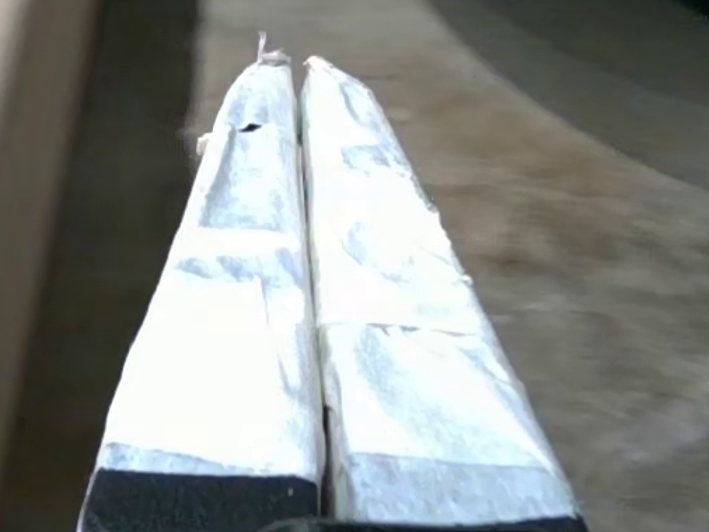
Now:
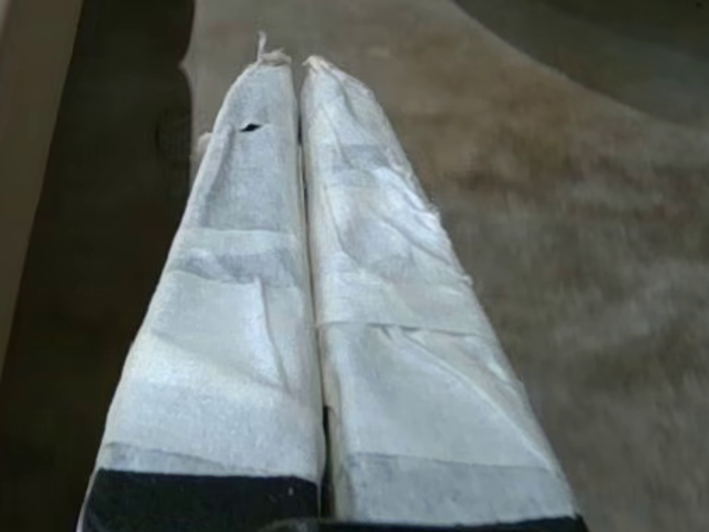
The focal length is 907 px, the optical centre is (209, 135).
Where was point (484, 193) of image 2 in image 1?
[516, 278]
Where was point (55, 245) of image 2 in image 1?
[51, 342]
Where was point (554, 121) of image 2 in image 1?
[588, 191]
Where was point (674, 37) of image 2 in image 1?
out of view
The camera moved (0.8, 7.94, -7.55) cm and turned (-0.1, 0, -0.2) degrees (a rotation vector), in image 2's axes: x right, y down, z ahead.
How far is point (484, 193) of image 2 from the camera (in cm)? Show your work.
Match in image 1: (516, 278)
Lens distortion: small
Without the rotation = (516, 278) rotated by (0.1, 0, 0.2) degrees = (515, 277)
Parallax in y = 277 − 193 = 84 px
Pixels from centre = 277 − 135 = 142 px
Depth = (focal length × move down − pixels from centre × move ahead) / parallax = (907 × 7.94 − 142 × (-7.55)) / 84 = (7201.58 − (-1072.1)) / 84 = 8273.68 / 84 = 98.5 cm
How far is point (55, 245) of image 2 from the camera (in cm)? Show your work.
Match in image 1: (51, 342)
Lens distortion: small
Without the rotation = (51, 342) rotated by (0.1, 0, 0.2) degrees = (50, 340)
Parallax in y = 340 − 245 = 95 px
Pixels from centre = 340 − 135 = 205 px
Depth = (focal length × move down − pixels from centre × move ahead) / parallax = (907 × 7.94 − 205 × (-7.55)) / 95 = (7201.58 − (-1547.75)) / 95 = 8749.33 / 95 = 92.1 cm
